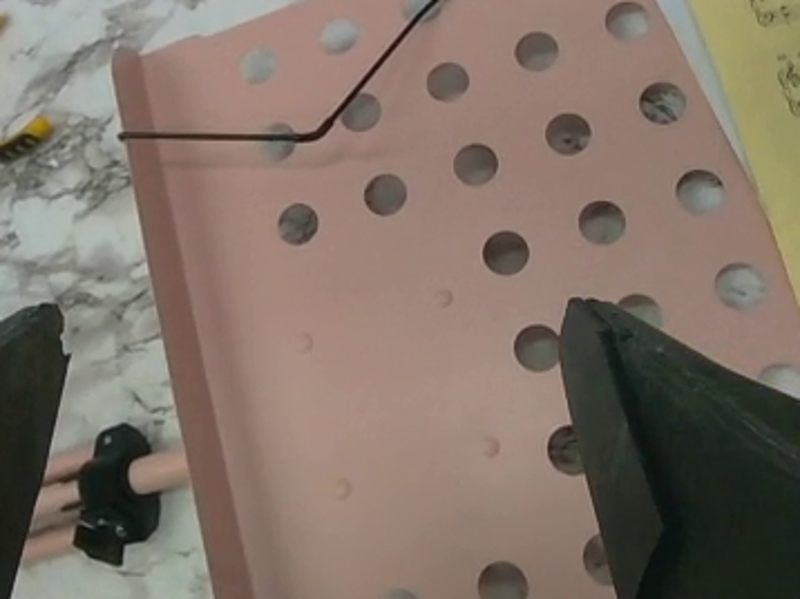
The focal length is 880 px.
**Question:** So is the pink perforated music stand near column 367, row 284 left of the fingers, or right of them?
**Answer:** In the photo, the pink perforated music stand is found to the right of the gripper.

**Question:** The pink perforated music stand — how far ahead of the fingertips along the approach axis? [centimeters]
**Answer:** Along the tool axis, the pink perforated music stand sits beyond the tool tip by 14.5 cm.

